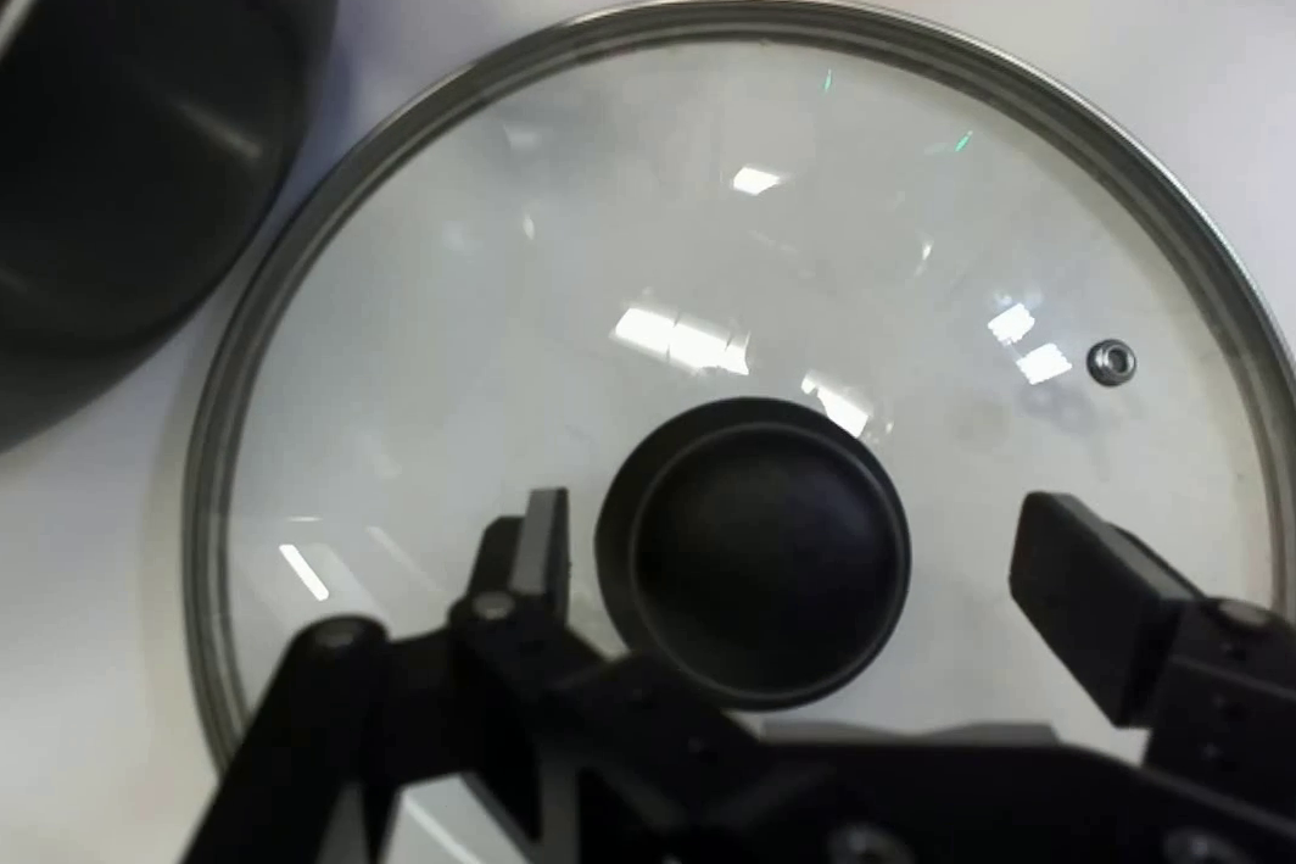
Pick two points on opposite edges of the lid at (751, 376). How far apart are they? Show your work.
True size ≈ 25.5 cm
Opposite edges: (211, 381), (1293, 371)
Apparent size = sqrt((1293 - 211)^2 + (381 - 371)^2) = 1082 px
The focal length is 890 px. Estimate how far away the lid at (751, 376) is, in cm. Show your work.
Distance from the camera = focal length * true size / apparent size = 890 * 25.5 / 1082 = 21.0 cm
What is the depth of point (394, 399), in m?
0.219
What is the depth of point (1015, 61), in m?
0.215
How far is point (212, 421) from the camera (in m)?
0.220
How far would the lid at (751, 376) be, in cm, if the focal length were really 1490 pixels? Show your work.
Distance from the camera = focal length * true size / apparent size = 1490 * 25.5 / 1082 = 35.1 cm
